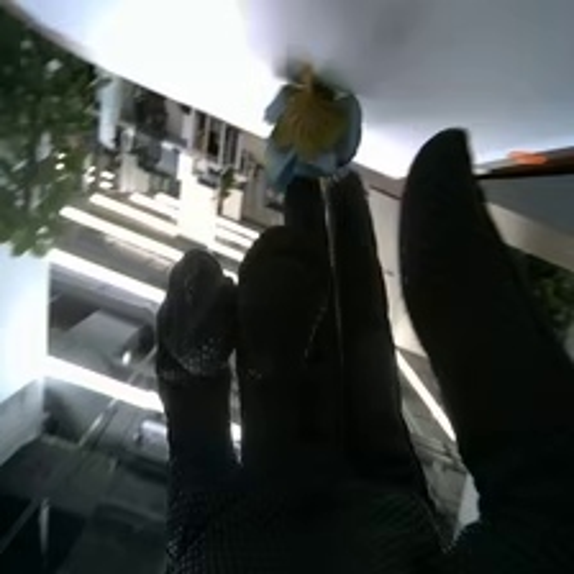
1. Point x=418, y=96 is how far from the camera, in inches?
4.4 inches
